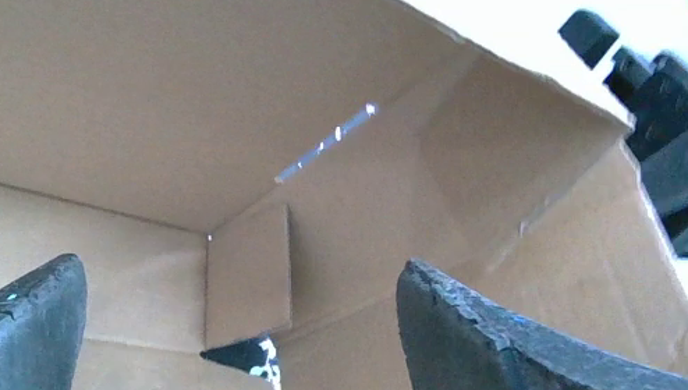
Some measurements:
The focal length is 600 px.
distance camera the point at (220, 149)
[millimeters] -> 233 mm or so.
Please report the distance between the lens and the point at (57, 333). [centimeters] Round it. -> The point at (57, 333) sits about 12 cm away.
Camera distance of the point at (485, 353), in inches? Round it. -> 4 in from the camera.
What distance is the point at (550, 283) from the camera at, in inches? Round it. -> Roughly 7 in from the viewpoint.
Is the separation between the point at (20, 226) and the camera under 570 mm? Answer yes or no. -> Yes
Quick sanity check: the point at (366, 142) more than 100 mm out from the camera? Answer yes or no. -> Yes
